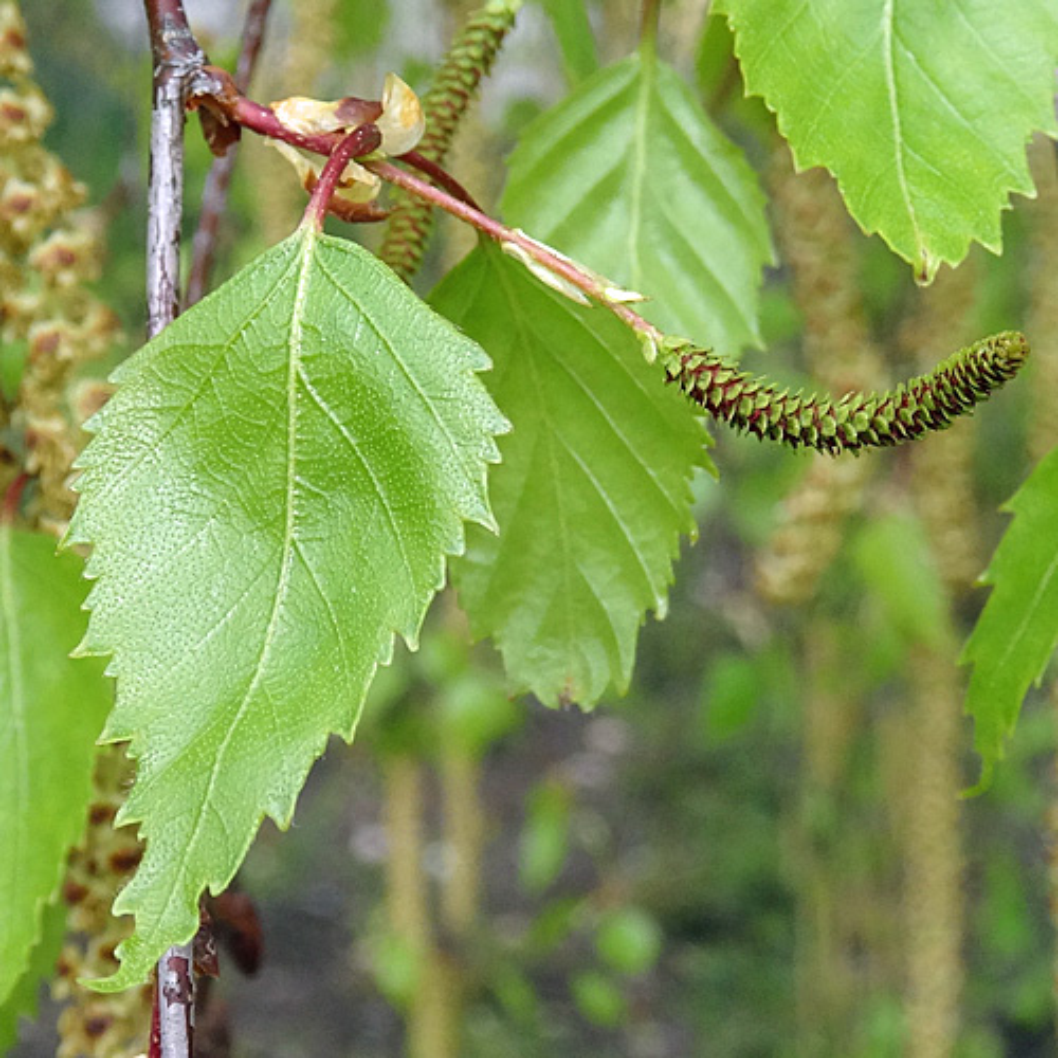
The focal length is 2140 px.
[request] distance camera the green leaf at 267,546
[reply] About 0.138 m.
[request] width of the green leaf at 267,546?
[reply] About 0.024 m.
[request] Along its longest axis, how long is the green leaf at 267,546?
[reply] About 0.050 m.
